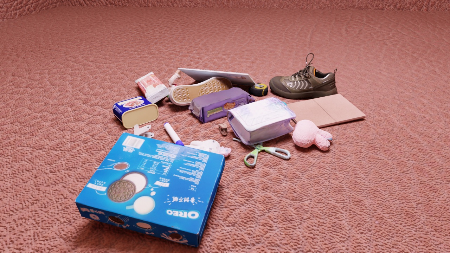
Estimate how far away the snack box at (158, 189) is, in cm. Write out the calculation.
Edges: (95, 171), (213, 203)
Physical size ≈ 24.5 cm
Apparent size = √((213 − 95)² + (203 − 171)²) = 122 px
Focal length ≈ 320 px
Depth = focal length × physical size ÷ apparent size = 320 × 24.5 ÷ 122 = 64.3 cm
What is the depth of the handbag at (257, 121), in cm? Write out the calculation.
Edges: (232, 130), (292, 111)
Physical size ≈ 17.5 cm
Apparent size = √((292 − 232)² + (130 − 111)²) = 63 px
Depth = focal length × physical size ÷ apparent size = 320 × 17.5 ÷ 63 = 88.9 cm
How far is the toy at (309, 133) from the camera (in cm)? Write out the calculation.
Edges: (292, 132), (330, 145)
Physical size ≈ 10.5 cm
Apparent size = √((330 − 292)² + (145 − 132)²) = 40 px
Depth = focal length × physical size ÷ apparent size = 320 × 10.5 ÷ 40 = 84.0 cm
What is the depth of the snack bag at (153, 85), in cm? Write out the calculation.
Edges: (144, 75), (160, 99)
Physical size ≈ 10.5 cm
Apparent size = √((160 − 144)² + (99 − 75)²) = 29 px
Depth = focal length × physical size ÷ apparent size = 320 × 10.5 ÷ 29 = 115.9 cm
